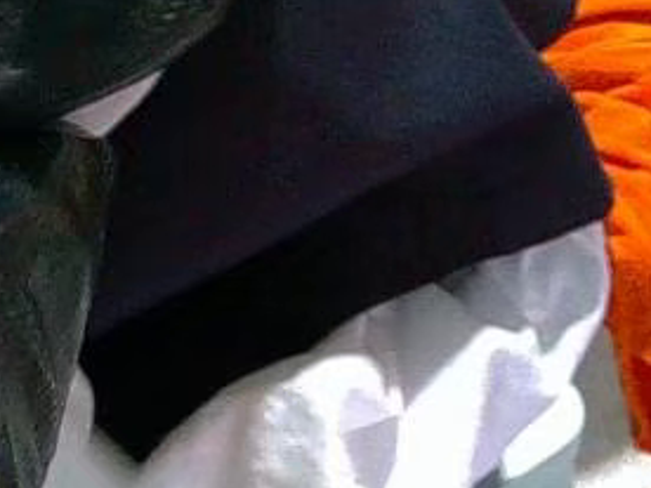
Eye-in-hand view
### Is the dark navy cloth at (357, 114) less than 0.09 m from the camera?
No.

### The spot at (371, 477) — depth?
Its depth is about 0.210 m.

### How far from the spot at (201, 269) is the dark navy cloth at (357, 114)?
0.046 m

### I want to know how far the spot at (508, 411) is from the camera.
Approximately 0.238 m.

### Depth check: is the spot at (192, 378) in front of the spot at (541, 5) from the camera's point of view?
Yes.

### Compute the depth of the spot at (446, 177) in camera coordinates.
Estimated at 0.217 m.

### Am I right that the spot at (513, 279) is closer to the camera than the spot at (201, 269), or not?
No.

